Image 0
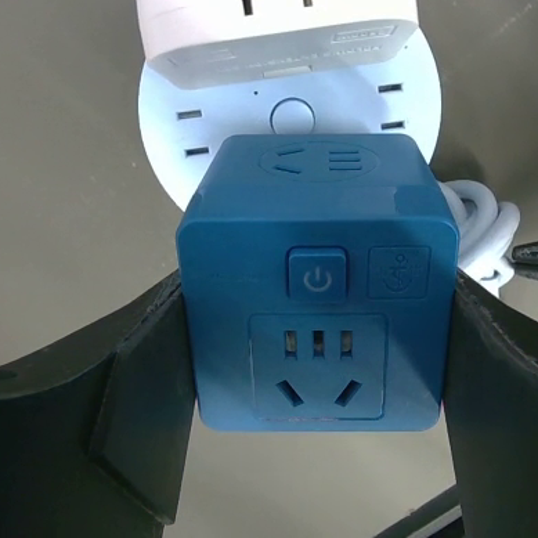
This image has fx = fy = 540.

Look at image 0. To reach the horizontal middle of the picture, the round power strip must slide left.
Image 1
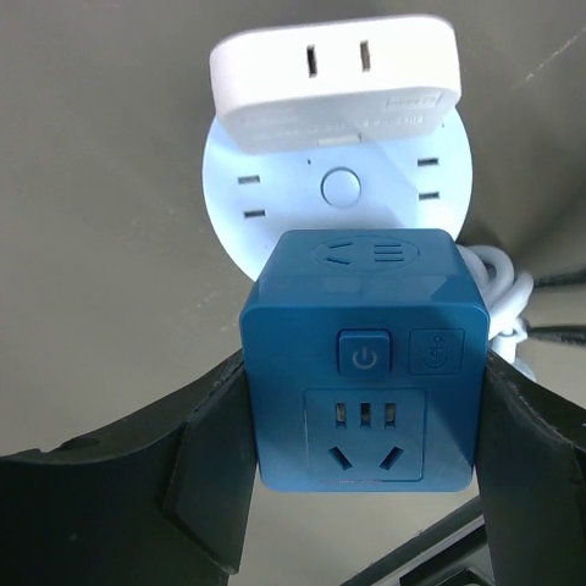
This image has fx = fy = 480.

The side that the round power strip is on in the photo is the right.
